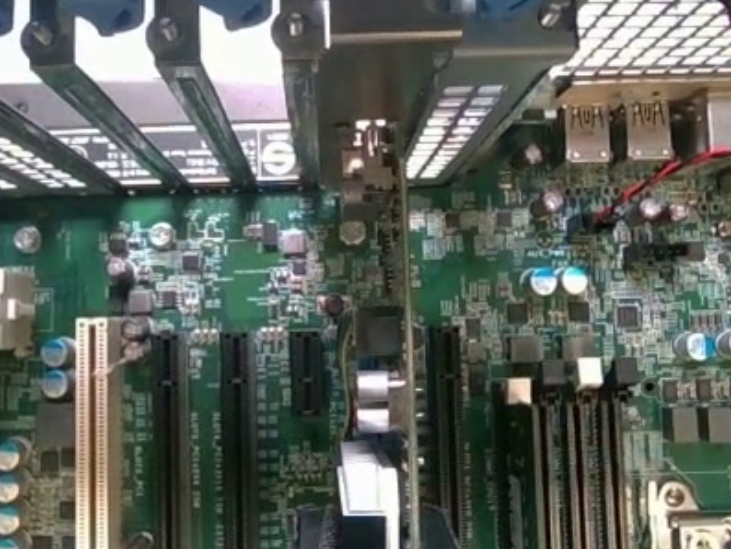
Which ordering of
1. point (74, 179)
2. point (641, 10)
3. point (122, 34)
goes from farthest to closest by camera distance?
1. point (74, 179)
2. point (641, 10)
3. point (122, 34)

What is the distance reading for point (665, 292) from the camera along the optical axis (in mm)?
227

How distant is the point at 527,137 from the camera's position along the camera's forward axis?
22.2 cm

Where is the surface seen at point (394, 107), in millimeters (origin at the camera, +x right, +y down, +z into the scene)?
(6, -33, 145)

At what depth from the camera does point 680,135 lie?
22.1 cm

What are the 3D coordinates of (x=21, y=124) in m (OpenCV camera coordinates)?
(-0.072, -0.031, 0.145)

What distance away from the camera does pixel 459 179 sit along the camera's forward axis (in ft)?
0.723

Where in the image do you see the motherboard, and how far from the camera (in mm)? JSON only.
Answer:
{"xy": [278, 417], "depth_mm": 218}

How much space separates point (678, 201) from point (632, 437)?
0.073 m

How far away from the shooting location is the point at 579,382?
0.673ft

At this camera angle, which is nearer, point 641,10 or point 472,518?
point 641,10

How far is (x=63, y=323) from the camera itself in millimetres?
215

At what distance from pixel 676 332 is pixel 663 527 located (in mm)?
58

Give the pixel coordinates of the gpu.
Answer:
[374,362]

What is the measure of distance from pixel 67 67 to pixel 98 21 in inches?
0.50

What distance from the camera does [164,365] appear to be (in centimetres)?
20.9

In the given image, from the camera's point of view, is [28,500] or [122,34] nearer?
[122,34]

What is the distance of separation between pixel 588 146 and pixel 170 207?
0.413ft

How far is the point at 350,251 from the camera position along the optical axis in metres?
0.223
